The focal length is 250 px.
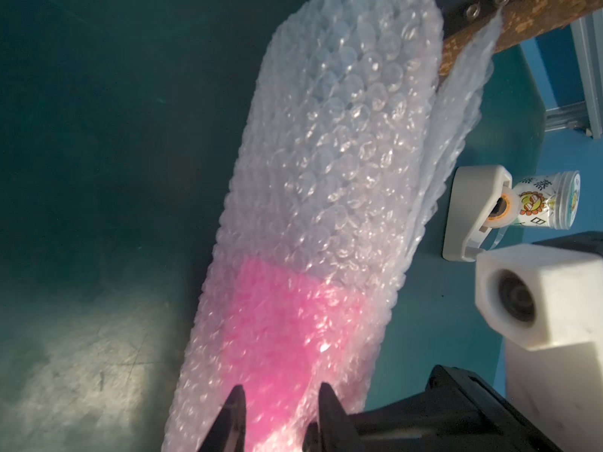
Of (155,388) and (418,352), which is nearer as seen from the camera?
(155,388)

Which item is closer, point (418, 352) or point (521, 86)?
point (418, 352)

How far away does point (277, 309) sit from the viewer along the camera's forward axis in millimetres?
108

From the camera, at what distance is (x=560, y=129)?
57.7cm

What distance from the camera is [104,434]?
12.9cm

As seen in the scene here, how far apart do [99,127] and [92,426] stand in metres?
0.146

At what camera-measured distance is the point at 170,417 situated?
13.2 cm

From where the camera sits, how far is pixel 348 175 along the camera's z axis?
3.89 inches

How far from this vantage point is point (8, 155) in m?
0.099

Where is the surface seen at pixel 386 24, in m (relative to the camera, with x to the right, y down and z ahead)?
(0.029, -0.065, 0.092)

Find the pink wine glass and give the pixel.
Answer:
(276, 325)

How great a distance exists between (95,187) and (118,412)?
0.382 feet

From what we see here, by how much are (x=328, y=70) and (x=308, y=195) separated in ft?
0.142

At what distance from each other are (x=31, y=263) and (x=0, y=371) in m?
0.047

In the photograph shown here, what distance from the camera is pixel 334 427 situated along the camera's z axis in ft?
0.228

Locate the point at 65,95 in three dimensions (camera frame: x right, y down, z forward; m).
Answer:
(-0.107, -0.056, 0.108)

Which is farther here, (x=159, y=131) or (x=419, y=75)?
(x=159, y=131)

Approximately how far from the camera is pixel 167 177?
13.7 centimetres
